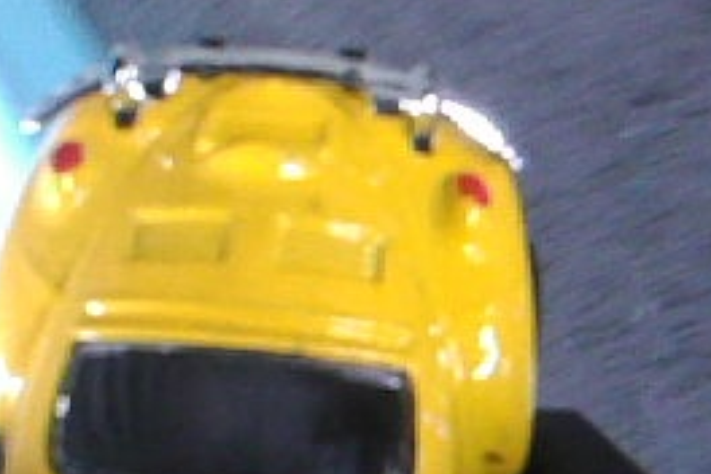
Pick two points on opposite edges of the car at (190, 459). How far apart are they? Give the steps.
True size: about 4.2 cm
Edge pixels: (4, 459), (523, 459)
Apparent size = 523 - 4 = 519 px
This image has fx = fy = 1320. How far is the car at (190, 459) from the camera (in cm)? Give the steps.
Distance from the camera = focal length * true size / apparent size = 1320 * 4.2 / 519 = 10.7 cm
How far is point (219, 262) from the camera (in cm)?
10.1
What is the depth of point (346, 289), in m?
0.100
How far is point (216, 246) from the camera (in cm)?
10.1
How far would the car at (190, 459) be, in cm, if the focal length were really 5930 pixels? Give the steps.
Distance from the camera = focal length * true size / apparent size = 5930 * 4.2 / 519 = 48.0 cm
